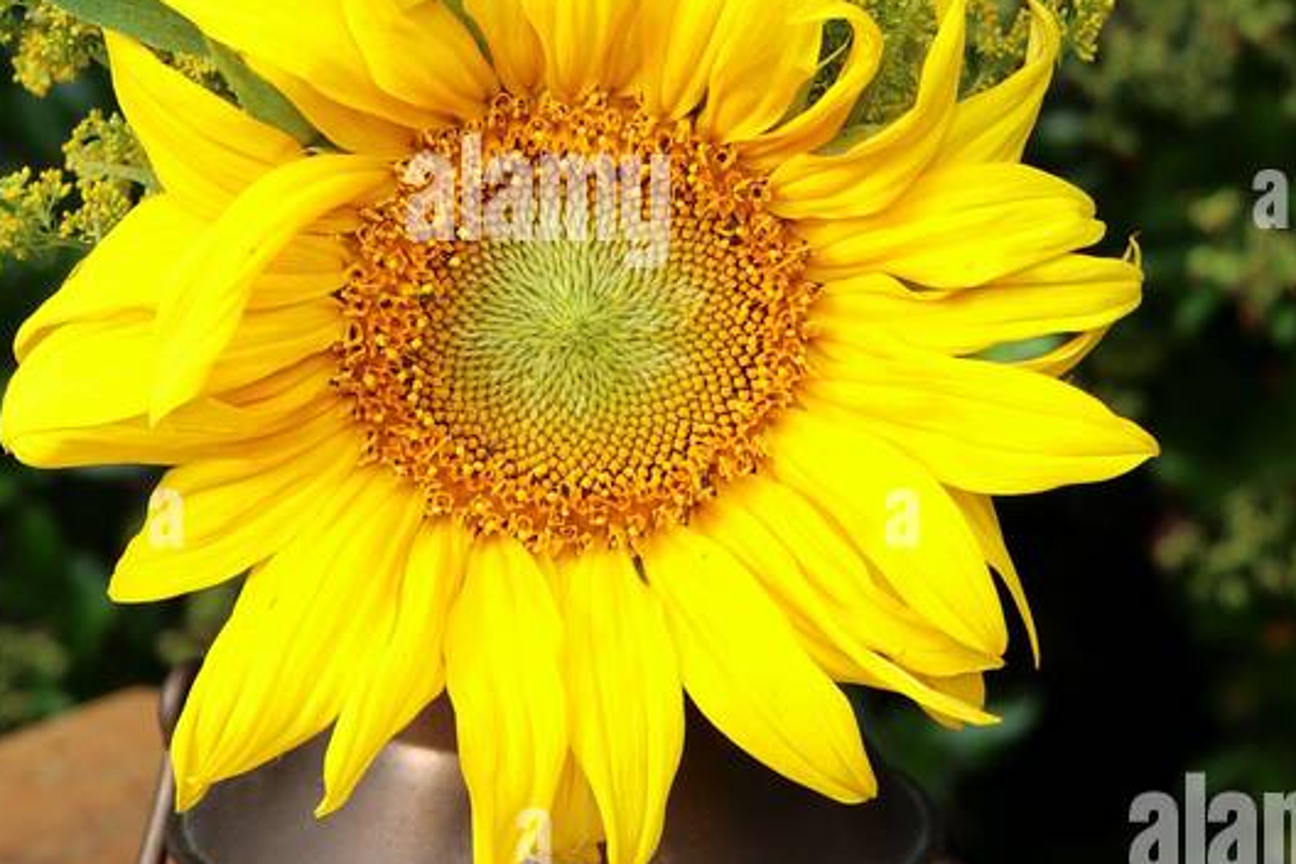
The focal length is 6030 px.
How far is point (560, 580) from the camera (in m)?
0.95
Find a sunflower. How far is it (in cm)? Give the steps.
Position in the image: (575, 332)
Edge pixels: (136, 209), (1130, 465)
Size in the image = √((1130 − 136)² + (465 − 209)²) = 1026 px
Actual size ≈ 16.1 cm
Distance from the camera = focal length × actual size / size in the image = 6030 × 16.1 / 1026 = 94.6 cm
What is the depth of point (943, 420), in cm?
95.2
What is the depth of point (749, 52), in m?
0.93
